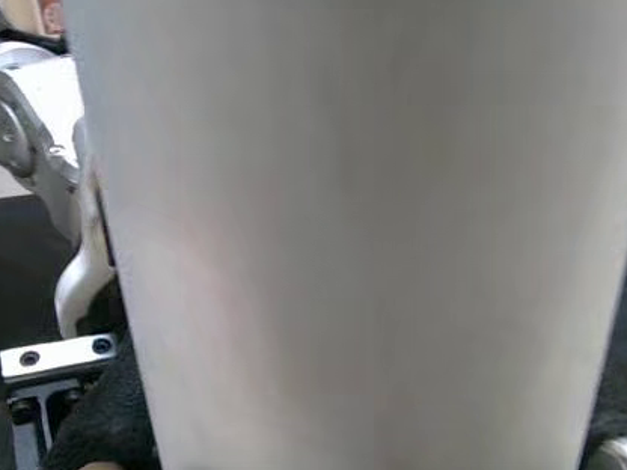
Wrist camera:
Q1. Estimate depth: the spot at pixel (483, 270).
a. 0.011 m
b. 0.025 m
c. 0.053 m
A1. c. 0.053 m

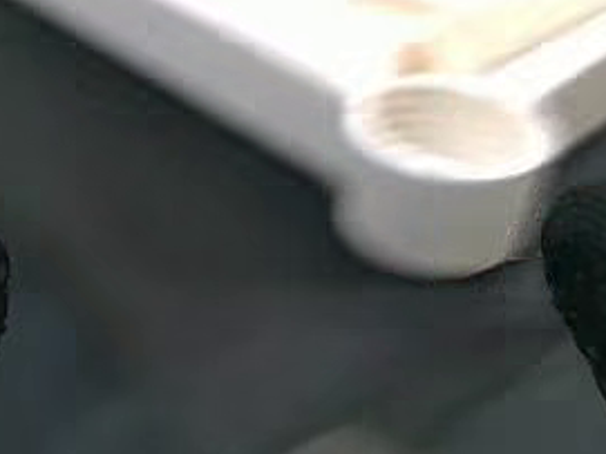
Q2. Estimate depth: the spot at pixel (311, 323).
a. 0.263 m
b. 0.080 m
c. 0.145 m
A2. a. 0.263 m

